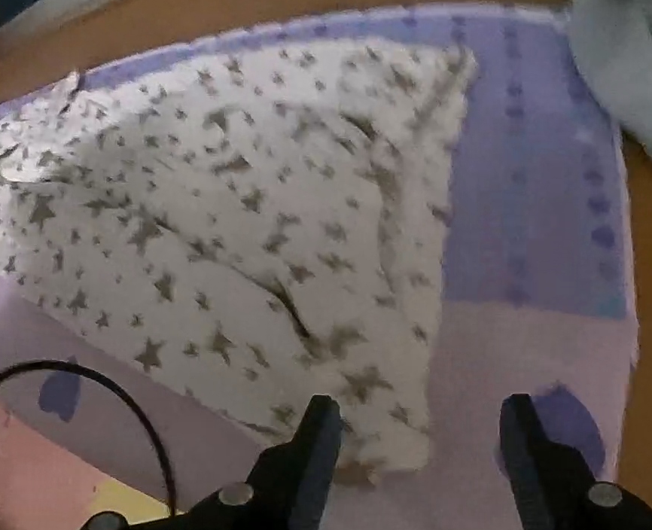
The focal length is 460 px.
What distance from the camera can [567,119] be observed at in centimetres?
25.1

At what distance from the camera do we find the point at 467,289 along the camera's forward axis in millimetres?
208

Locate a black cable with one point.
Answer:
[105, 382]

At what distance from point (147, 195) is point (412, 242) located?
0.200 meters

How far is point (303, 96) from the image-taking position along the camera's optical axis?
315 millimetres

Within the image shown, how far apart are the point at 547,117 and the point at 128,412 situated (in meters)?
0.299

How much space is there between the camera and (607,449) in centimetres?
15.2

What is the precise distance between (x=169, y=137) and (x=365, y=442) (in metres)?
0.282

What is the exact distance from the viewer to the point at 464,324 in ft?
0.666

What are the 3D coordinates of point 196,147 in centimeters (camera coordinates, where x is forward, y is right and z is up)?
(33.2, -9.9, 8.7)

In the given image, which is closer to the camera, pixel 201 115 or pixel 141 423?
pixel 141 423

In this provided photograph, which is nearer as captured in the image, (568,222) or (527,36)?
(568,222)

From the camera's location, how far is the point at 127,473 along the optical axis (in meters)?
0.211

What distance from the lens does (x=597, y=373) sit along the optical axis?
169 millimetres

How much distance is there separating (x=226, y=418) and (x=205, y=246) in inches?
4.12

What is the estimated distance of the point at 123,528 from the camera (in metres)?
0.070

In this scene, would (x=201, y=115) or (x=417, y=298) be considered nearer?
(x=417, y=298)

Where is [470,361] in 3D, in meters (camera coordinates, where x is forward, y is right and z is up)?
(0.194, 0.063, -0.043)
